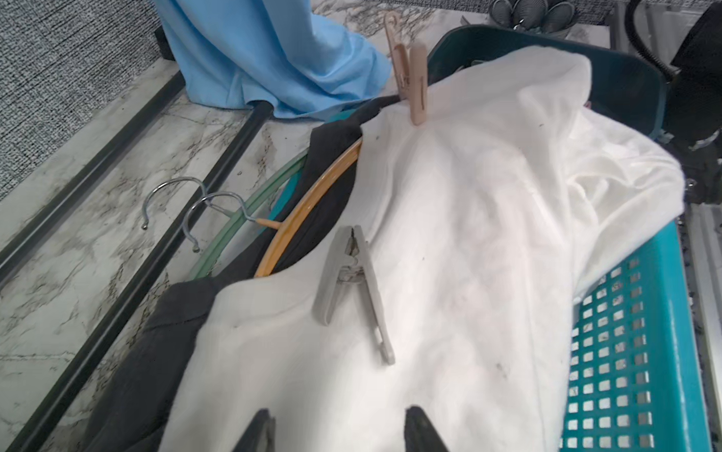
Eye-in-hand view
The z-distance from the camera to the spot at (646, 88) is 405 millimeters.
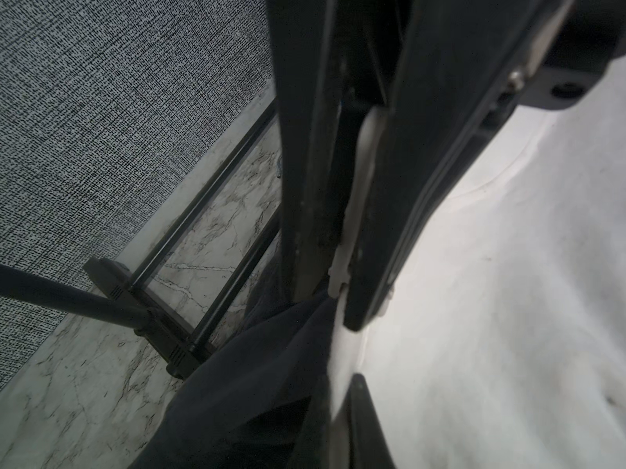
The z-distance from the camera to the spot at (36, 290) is 235 millimeters.
